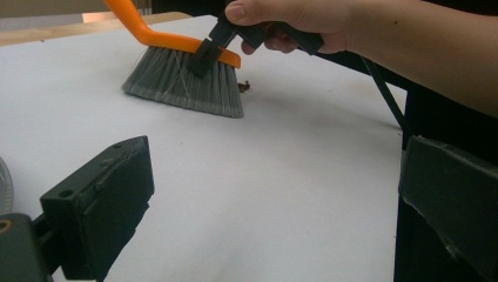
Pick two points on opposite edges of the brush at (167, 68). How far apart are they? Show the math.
Physical size ≈ 8.0 cm
Edges: (152, 99), (184, 36)
Apparent size = √((184 - 152)² + (99 - 36)²) = 71 px
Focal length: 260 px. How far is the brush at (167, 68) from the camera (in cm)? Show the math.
Distance = focal length · physical size / apparent size = 260 · 8.0 / 71 = 29.3 cm
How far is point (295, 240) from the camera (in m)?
0.194
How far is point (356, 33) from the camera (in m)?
0.270
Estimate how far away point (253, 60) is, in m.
0.476
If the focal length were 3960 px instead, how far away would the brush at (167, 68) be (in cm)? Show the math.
Distance = focal length · physical size / apparent size = 3960 · 8.0 / 71 = 446.2 cm
